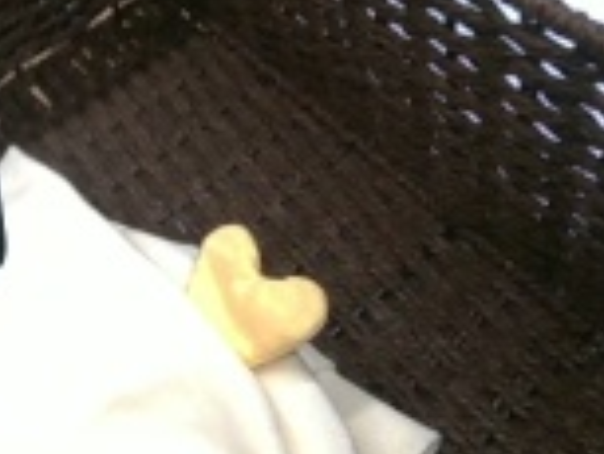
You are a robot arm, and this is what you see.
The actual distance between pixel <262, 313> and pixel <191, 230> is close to 8.6 cm.
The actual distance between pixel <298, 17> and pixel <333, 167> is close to 5.6 cm.
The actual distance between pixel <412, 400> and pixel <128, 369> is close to 8.4 cm.
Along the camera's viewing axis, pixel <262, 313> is 23.1 cm out.
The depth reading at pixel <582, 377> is 25.3 cm.
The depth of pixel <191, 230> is 30.8 cm.
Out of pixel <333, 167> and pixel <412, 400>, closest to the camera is pixel <412, 400>.
